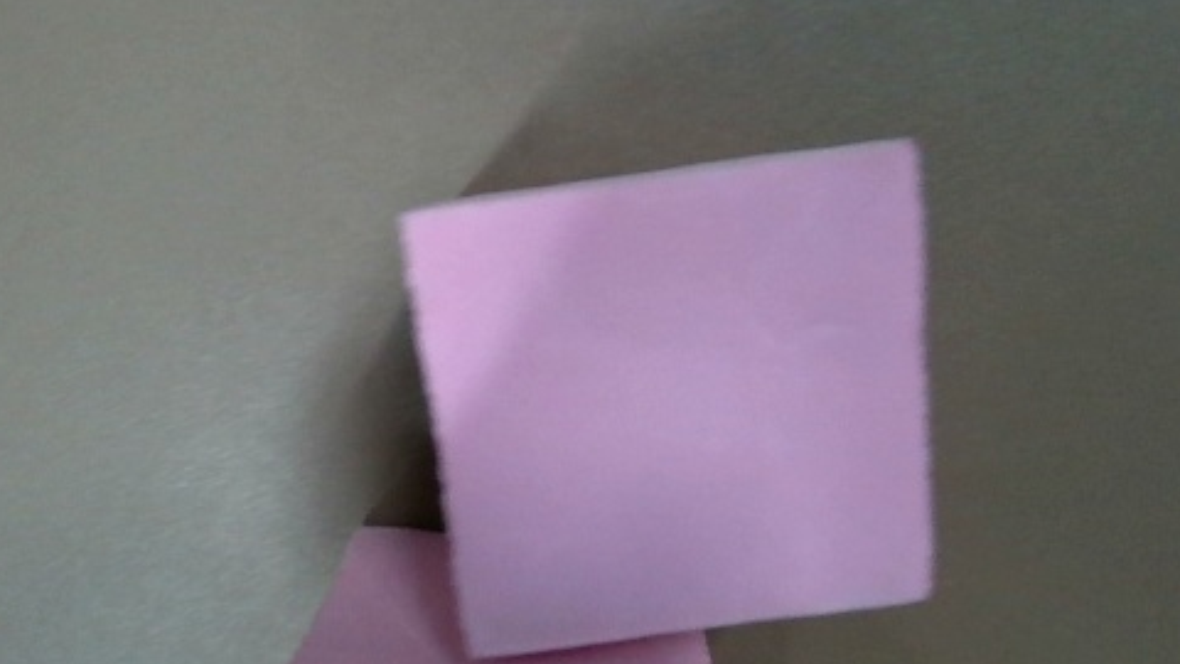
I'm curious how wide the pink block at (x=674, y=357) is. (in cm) 6.1 centimetres
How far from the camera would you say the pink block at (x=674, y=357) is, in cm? 11.8 centimetres
